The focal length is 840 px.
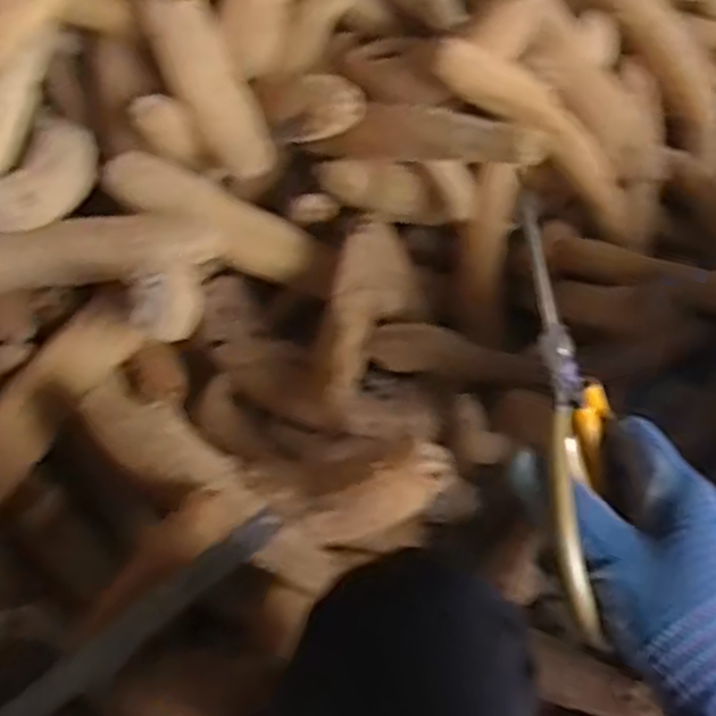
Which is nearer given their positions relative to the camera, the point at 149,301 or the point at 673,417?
the point at 149,301

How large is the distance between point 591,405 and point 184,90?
847 mm

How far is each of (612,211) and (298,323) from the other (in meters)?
0.44

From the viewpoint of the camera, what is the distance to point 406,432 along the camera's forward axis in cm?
101.1

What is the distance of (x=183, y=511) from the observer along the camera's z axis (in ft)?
2.68

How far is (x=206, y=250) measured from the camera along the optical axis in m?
1.00

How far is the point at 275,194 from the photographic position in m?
1.21

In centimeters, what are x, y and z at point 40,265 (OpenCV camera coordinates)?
(-38.0, -11.4, 102.9)

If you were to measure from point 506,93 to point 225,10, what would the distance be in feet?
1.21

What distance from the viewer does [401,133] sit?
3.396ft

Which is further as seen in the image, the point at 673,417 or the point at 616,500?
the point at 673,417

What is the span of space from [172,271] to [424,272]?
0.35 meters

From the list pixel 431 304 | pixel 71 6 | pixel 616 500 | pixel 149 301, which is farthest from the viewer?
pixel 431 304

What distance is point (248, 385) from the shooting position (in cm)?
101.0

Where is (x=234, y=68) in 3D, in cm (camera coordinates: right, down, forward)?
(-15.9, -37.9, 108.2)

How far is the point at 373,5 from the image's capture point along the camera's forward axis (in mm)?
1145

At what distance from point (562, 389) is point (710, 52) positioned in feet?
3.63

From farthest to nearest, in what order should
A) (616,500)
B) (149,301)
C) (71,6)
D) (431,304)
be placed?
(431,304) > (71,6) > (149,301) > (616,500)

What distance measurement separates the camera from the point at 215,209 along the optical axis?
1.01 meters

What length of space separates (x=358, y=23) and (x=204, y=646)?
0.82 m

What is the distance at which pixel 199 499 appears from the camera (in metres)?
0.81

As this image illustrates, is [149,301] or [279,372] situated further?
[279,372]

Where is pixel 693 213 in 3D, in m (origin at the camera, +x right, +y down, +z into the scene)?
(0.483, -0.209, 1.163)
